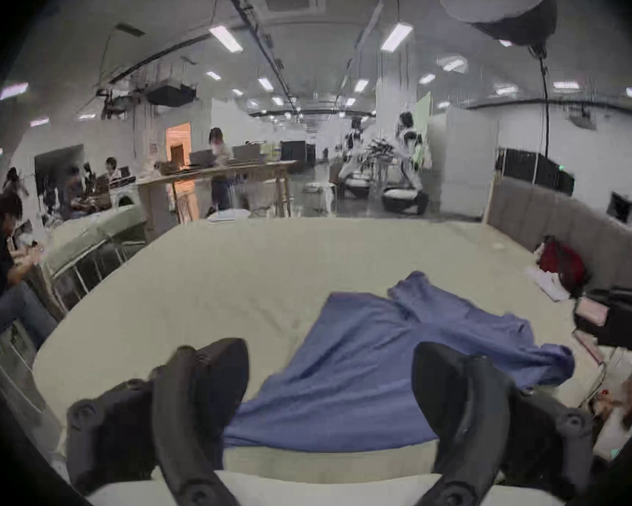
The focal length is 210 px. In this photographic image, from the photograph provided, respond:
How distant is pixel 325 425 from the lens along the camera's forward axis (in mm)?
231

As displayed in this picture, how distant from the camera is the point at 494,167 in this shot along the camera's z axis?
2.334m

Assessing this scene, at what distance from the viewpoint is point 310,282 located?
1.886 feet

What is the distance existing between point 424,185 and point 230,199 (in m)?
3.198

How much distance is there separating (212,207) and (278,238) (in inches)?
78.54

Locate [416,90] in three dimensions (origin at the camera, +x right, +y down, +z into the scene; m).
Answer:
(2.718, -4.538, 4.144)

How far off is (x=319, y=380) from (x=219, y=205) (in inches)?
102.44

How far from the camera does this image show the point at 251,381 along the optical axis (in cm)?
30.3

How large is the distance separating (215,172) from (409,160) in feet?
8.207

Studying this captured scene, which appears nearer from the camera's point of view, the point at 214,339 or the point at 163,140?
the point at 214,339

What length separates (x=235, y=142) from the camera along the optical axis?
6.471m

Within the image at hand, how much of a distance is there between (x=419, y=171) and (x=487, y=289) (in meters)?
3.350

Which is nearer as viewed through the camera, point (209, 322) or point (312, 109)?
point (209, 322)

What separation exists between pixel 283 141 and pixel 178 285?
7703mm

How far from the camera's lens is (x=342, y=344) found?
0.369 m

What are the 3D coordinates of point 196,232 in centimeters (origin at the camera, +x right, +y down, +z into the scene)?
(-61.1, -10.2, 95.3)

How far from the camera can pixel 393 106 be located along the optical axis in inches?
176.72

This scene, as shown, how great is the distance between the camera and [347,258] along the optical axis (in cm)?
70.1

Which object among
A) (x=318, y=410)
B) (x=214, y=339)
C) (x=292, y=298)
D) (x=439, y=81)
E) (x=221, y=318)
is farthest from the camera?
(x=439, y=81)

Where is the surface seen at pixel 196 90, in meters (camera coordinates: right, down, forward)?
(-4.236, -5.551, 4.988)

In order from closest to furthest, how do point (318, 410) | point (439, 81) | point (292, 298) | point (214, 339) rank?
point (318, 410) → point (214, 339) → point (292, 298) → point (439, 81)

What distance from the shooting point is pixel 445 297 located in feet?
1.497
